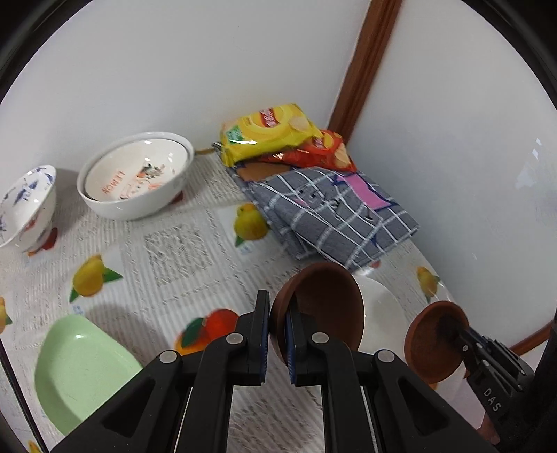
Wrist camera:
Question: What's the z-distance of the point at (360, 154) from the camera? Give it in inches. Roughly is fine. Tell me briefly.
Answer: The point at (360, 154) sits about 22 inches away.

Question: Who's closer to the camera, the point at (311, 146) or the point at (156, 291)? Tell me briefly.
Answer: That's the point at (156, 291).

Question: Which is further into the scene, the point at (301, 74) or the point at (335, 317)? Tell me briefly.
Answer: the point at (301, 74)

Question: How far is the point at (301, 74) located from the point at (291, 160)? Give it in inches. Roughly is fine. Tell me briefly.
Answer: Roughly 9 inches in a straight line.

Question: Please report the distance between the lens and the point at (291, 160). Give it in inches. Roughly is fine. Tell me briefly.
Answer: It's 16 inches away.

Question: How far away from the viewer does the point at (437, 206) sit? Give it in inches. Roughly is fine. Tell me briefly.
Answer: Roughly 16 inches from the viewpoint.

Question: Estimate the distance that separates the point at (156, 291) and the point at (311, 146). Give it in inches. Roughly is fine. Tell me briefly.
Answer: Estimated: 15 inches.

